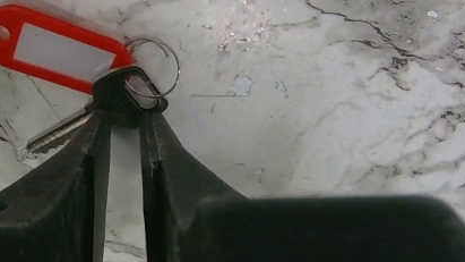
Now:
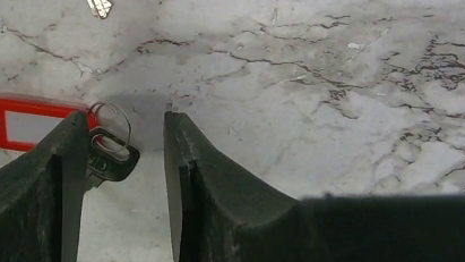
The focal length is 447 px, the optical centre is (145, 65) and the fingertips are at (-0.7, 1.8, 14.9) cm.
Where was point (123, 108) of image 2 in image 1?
[168, 43]
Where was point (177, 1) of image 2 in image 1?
out of view
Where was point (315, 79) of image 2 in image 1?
[382, 43]
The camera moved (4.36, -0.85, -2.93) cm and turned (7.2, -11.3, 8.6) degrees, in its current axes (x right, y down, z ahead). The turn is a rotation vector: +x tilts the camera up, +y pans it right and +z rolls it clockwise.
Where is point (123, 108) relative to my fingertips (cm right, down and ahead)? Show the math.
Same point in image 1: (168, 43)
Lens distortion: small
Corrected for the turn = (168, 43) rotated by (-7.2, 11.3, -8.6) degrees = (259, 89)
Disparity in x = 259 - 123 = 136 px
Pixels from centre = 259 - 145 = 114 px
Depth = (focal length * move right - pixels from centre * move ahead) / disparity = (447 * 4.36 - 114 * (-2.93)) / 136 = (1948.92 - (-334.02)) / 136 = 2282.94 / 136 = 16.8 cm
Right of the camera = (x - centre x) * depth / focal length = (123 - 145) * 16.8 / 447 = -0.8 cm
Down from the camera = (y - centre y) * depth / focal length = (108 - 65) * 16.8 / 447 = 1.6 cm
From the fingertips = (right, down, depth) - fingertips = (-0.8, 1.6, 16.8) - (-0.7, 1.8, 14.9) = (-0.1, -0.2, 1.9) cm
Between the fingers? maybe
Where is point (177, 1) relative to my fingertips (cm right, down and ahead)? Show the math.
Same point in image 1: out of view, so can't triangulate
Depth: about 15.2 cm
Right of the camera = (x - centre x) * depth / focal length = (177 - 145) * 15.2 / 447 = 1.1 cm
Down from the camera = (y - centre y) * depth / focal length = (1 - 65) * 15.2 / 447 = -2.2 cm
From the fingertips = (right, down, depth) - fingertips = (1.1, -2.2, 15.2) - (-0.7, 1.8, 14.9) = (1.8, -4.0, 0.3) cm
Between the fingers? no
